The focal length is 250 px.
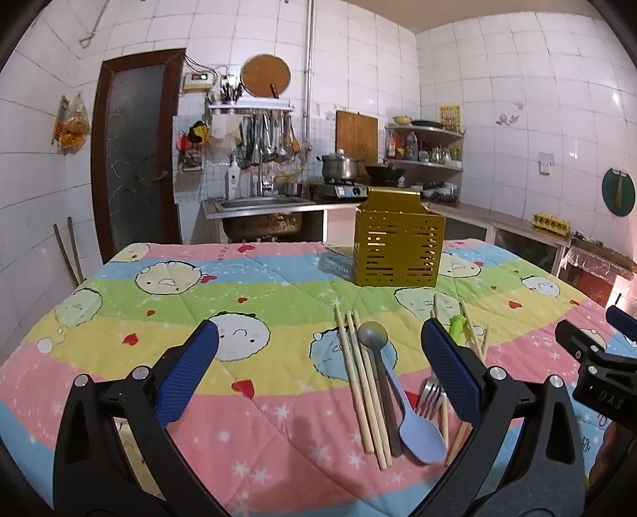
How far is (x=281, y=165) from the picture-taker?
1649 mm

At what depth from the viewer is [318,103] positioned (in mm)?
1661

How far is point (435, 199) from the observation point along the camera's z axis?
192.1cm

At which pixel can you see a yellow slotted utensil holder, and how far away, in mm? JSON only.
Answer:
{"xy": [399, 245], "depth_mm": 395}

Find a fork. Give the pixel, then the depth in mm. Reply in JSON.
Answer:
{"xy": [429, 394], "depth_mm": 187}

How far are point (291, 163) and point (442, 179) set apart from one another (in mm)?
1461

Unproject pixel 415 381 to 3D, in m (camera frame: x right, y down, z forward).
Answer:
(0.098, 0.130, 0.209)

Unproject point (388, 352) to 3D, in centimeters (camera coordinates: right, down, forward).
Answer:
(7.9, 11.2, 25.3)

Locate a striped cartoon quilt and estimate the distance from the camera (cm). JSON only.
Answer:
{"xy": [167, 318], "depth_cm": 28.3}

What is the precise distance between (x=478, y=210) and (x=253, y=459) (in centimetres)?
203.1

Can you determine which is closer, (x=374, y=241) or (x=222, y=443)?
(x=222, y=443)

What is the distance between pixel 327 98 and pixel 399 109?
2.739ft

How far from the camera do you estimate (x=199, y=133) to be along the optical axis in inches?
46.48

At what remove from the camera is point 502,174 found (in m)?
1.57

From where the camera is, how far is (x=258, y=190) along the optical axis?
62.84 inches

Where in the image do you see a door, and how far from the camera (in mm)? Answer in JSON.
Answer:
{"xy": [135, 159], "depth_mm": 1208}

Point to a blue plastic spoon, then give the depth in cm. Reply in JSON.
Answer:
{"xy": [419, 432], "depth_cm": 15.1}

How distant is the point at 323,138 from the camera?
176.9cm

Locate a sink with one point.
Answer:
(259, 205)

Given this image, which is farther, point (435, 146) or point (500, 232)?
point (435, 146)

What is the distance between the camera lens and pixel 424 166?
221.7cm

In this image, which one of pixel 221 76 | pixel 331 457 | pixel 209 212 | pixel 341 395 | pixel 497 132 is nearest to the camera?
pixel 331 457

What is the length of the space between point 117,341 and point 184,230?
1475mm
